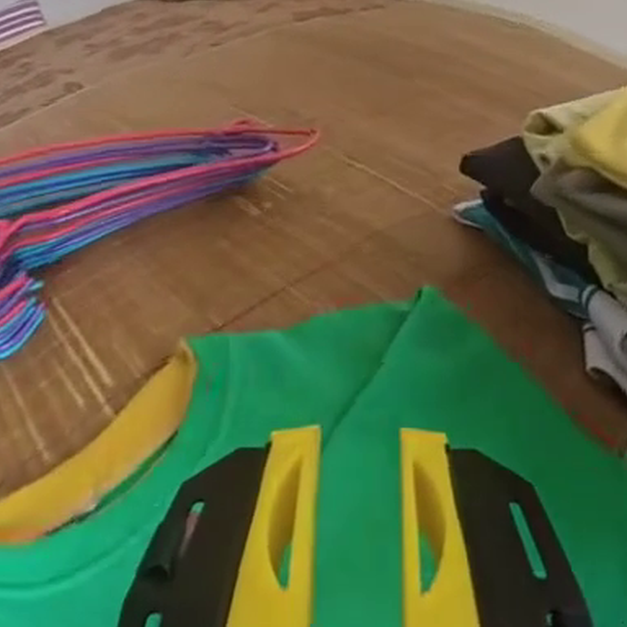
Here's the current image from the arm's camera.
Am I right that the spot at (320, 327) is closer to the camera than the spot at (271, 116), or not? Yes
For this image, determine the depth of the spot at (193, 152). I need it in centimetres. Leave out the unit. 44.7
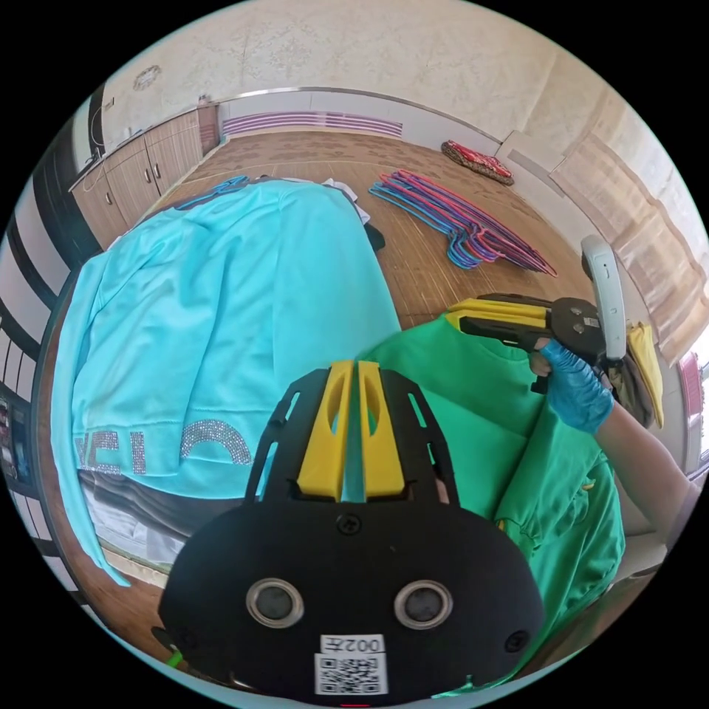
For this image, determine the depth of the spot at (518, 269). I need it in centimetres. Leave out the unit. 41.4
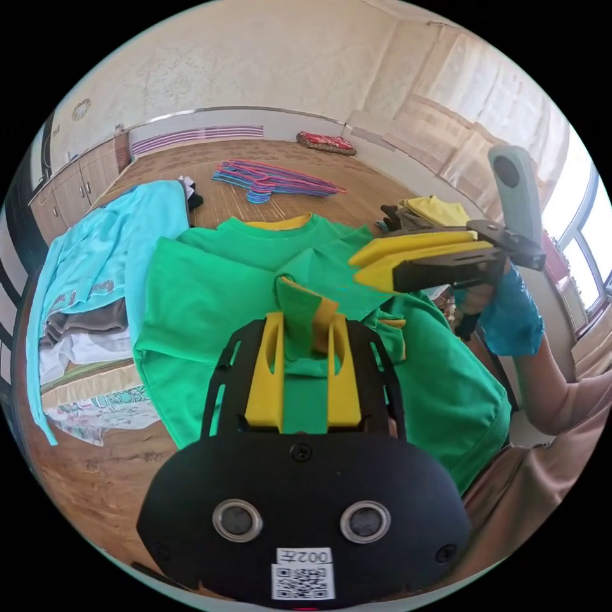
For this image, determine the depth of the spot at (190, 189). I need it in centimetres. Leave out the unit. 37.4
